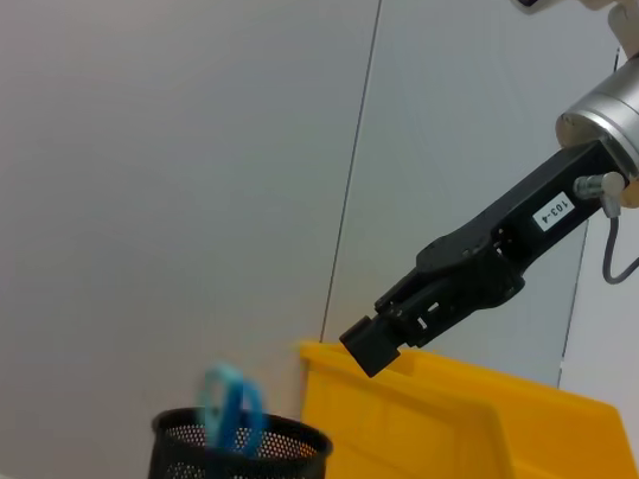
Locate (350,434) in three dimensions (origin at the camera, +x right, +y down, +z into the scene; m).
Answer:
(0.022, 0.138, 0.506)

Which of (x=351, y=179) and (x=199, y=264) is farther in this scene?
(x=351, y=179)

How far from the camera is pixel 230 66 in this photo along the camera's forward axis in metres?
0.485

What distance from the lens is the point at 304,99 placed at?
53.0 cm

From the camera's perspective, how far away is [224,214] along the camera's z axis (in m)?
0.492

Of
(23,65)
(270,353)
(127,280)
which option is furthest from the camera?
(270,353)

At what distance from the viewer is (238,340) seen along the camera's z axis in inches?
20.12

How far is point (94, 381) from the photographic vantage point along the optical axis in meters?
0.438

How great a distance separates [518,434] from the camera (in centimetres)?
54.4

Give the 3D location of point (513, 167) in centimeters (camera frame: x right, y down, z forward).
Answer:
(19.5, -7.2, 73.1)

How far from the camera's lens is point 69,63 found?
0.412m

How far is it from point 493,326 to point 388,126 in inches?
10.32

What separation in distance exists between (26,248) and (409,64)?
34.6 cm

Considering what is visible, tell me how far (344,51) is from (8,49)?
0.250 meters

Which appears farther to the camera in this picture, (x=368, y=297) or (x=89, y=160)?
(x=368, y=297)

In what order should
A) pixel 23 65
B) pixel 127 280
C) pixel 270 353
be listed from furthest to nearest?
1. pixel 270 353
2. pixel 127 280
3. pixel 23 65

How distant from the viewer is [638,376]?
0.789 metres

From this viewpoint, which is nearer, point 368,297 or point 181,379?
point 181,379

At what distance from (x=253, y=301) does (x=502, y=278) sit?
21.6cm

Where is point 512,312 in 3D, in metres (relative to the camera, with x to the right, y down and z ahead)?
(0.203, 0.077, 0.763)

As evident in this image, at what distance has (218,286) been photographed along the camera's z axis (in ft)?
1.622

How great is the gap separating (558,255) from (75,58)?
58.4cm

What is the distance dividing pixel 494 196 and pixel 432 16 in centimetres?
19.0
